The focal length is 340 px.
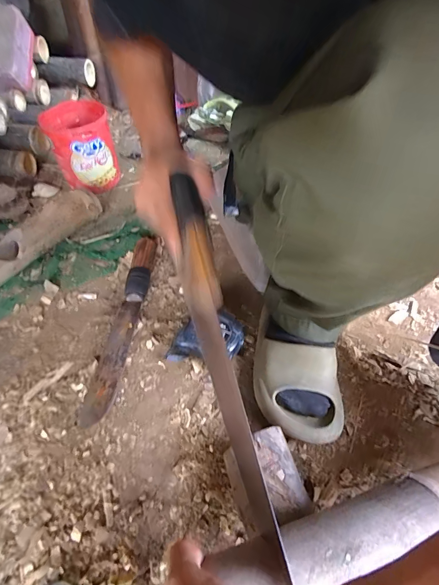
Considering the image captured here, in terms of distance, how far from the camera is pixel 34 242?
0.616 m

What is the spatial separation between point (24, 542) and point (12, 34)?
45.66 inches

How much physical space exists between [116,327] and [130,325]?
0.024 meters

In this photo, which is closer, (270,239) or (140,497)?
(270,239)

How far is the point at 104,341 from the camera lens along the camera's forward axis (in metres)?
0.532

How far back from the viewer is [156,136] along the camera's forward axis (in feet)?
1.273

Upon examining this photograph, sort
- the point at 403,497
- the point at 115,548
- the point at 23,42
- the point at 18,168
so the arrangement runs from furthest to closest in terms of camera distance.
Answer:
the point at 23,42
the point at 18,168
the point at 115,548
the point at 403,497

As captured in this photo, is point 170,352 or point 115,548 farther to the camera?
point 170,352

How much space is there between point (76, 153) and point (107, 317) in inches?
15.73

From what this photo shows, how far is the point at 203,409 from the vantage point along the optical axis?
17.85 inches

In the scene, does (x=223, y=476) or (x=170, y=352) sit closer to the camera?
(x=223, y=476)

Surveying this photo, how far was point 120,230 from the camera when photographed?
0.691 metres

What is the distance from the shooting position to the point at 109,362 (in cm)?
49.8

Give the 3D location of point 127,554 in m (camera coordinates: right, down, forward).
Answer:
(-0.094, 0.267, 0.349)

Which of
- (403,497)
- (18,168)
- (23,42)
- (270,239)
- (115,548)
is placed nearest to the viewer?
(270,239)

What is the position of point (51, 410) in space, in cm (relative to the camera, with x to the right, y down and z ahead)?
(-22.1, 15.6, 45.2)

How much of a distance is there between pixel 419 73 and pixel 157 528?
1.422 feet

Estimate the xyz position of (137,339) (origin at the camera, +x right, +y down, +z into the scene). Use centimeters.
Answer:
(-12.8, 7.3, 53.4)

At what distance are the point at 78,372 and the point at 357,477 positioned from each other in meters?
0.390

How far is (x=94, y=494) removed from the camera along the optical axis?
394mm

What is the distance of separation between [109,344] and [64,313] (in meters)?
0.116

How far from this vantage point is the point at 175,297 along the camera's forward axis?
1.942ft

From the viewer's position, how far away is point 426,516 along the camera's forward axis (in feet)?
0.888
